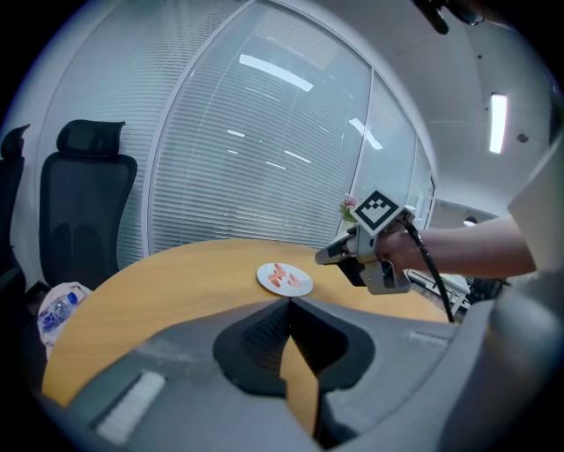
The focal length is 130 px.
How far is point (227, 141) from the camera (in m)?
0.491
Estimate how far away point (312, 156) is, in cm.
65.9
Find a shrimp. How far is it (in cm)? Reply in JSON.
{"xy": [279, 274], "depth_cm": 35.8}
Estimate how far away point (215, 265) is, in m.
0.328
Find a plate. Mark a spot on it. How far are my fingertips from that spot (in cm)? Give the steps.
Where the fingertips would meet: pixel (293, 288), depth ≈ 11.0 cm
Plate: pixel (300, 287), depth ≈ 32.4 cm
Forward = object depth - fingertip depth = 32.4 - 11.0 = 21.4 cm
Right of the fingertips ≈ 3.4 cm
Down from the fingertips ≈ 10.1 cm
Straight-line distance = √(forward² + right² + down²) = √(21.4² + 3.4² + 10.1²) = 23.9 cm
